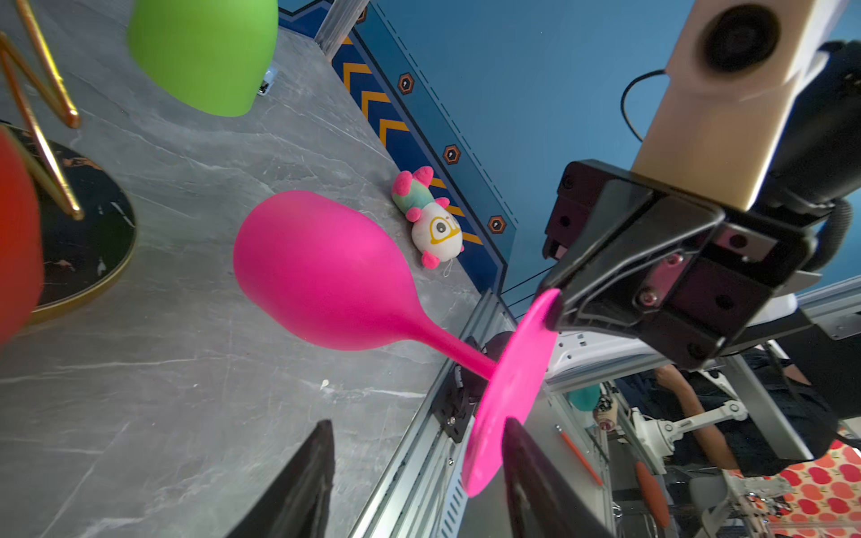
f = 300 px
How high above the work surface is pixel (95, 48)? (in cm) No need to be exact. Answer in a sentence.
Its height is 0 centimetres.
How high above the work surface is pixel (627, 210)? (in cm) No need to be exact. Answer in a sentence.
Its height is 34 centimetres.
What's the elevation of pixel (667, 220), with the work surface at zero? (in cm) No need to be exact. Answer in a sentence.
It's 35 centimetres up.
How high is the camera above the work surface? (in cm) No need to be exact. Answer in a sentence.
It's 33 centimetres up.
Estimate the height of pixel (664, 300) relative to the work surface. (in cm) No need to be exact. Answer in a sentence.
It's 33 centimetres up.
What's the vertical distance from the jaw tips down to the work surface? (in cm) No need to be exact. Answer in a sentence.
The drop is 26 centimetres.
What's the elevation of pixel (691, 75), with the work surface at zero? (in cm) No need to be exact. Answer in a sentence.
Its height is 38 centimetres.
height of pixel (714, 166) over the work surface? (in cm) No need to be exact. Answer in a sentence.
Its height is 37 centimetres.
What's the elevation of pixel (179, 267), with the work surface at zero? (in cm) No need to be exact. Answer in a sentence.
It's 0 centimetres up.
